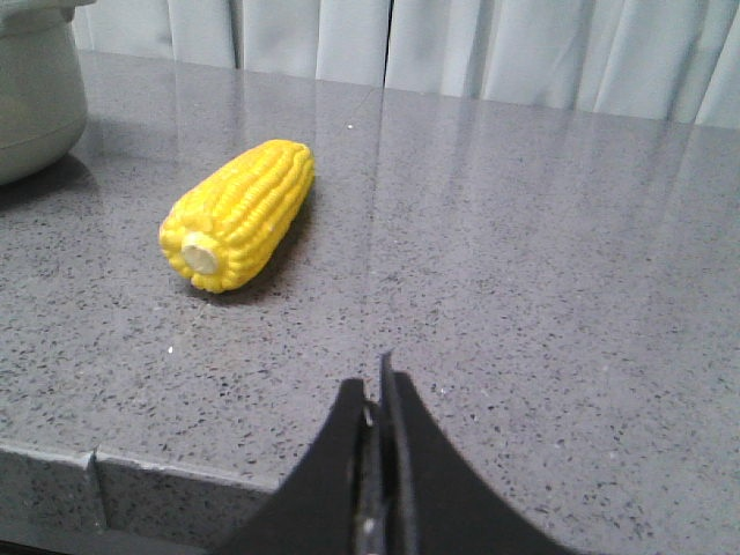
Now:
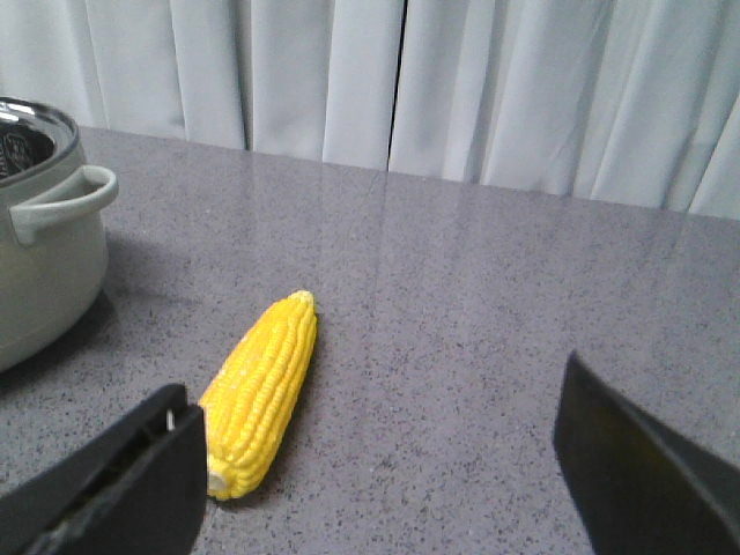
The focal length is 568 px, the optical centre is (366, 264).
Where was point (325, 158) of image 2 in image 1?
[318, 76]
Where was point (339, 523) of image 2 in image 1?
[342, 318]
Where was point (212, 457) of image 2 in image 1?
[200, 232]
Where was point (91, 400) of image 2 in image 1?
[67, 225]
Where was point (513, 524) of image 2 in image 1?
[534, 323]
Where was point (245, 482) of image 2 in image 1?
[238, 265]
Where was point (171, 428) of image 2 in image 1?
on the gripper
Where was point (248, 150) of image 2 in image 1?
[238, 69]
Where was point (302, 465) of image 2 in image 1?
[300, 277]
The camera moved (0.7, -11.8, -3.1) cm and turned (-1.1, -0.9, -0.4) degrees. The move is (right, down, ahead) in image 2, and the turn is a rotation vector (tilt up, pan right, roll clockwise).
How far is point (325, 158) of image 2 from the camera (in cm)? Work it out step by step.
Match in image 1: (318, 76)
Lens distortion: small
Corrected for the turn = (318, 76) rotated by (1.1, 0.9, 0.4) degrees = (328, 64)
Shift in y = 64 - 158 = -94 px
Pixels from centre = 64 - 264 = -200 px
Depth = (focal length * move down - pixels from centre * move ahead) / shift = (568 * (-11.8) - (-200) * (-3.1)) / (-94) = (-6702.4 - 620) / (-94) = -7322.4 / (-94) = 77.9 cm
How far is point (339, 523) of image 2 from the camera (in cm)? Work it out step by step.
Match in image 1: (342, 318)
Lens distortion: small
Corrected for the turn = (342, 318) rotated by (1.1, 0.9, 0.4) degrees = (351, 307)
Shift in y = 307 - 523 = -216 px
Pixels from centre = 307 - 264 = 43 px
Depth = (focal length * move down - pixels from centre * move ahead) / shift = (568 * (-11.8) - 43 * (-3.1)) / (-216) = (-6702.4 - (-133.3)) / (-216) = -6569.1 / (-216) = 30.4 cm
